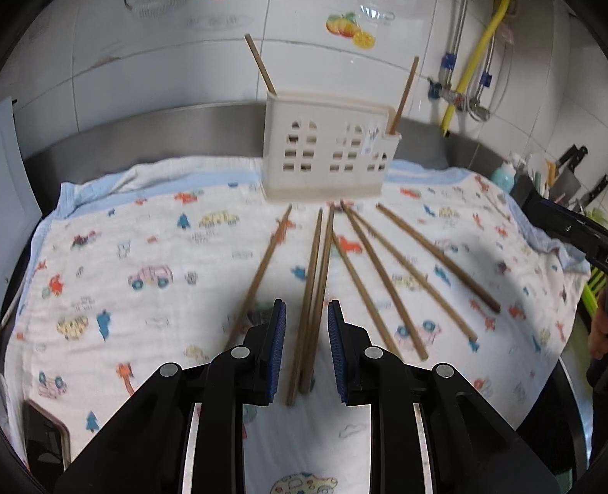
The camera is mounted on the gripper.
the depth at the printed cloth at [150, 244], in centimetres?
=> 23.4 cm
Camera distance of the surface at [176, 128], in centimetres?
=> 29.6 cm
In this image, is the surface at [484, 144] over 28 cm away from the camera?
=> yes
Tell me which of the cream slotted utensil holder at [326, 152] and the surface at [255, 282] is more distant from the lens.
=> the cream slotted utensil holder at [326, 152]
What's the camera's distance to the surface at [360, 226], in centimetres?
=> 30.6 cm
Estimate depth: the surface at [326, 164]. Give it in centimetres.
=> 29.7 cm
Less than 15 cm from the camera: is that where the surface at [382, 241] is?
=> no
